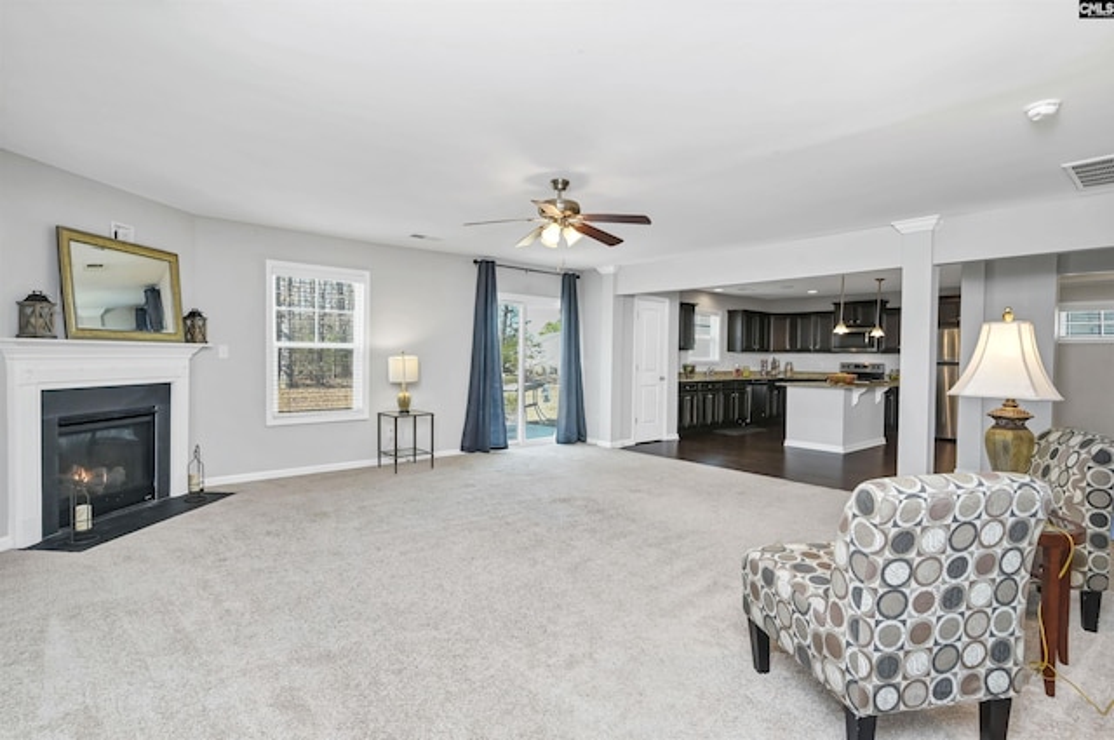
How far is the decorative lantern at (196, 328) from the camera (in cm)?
505.1
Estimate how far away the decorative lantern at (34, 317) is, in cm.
367.1
